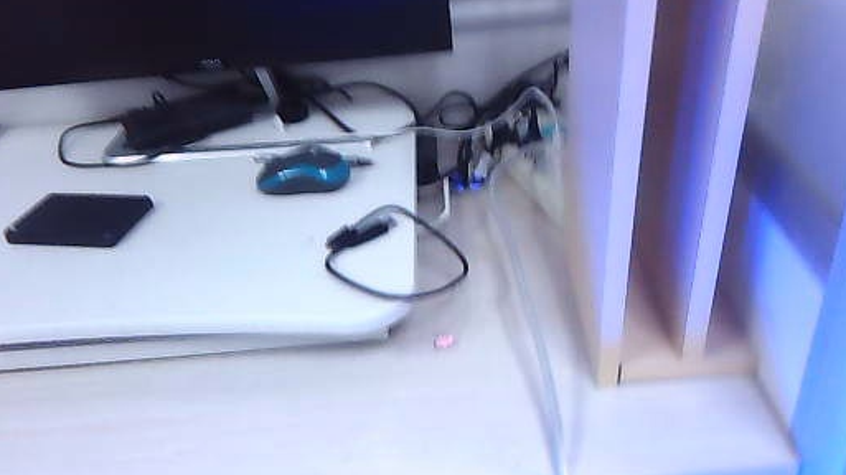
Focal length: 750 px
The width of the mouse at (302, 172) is 4.9 centimeters.
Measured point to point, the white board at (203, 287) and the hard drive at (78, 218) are 20.6 centimeters apart.
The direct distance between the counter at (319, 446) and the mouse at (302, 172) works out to 31.0 centimeters.
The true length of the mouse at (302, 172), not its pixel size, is 8.9 centimeters.
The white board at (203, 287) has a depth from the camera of 63.5 centimeters.
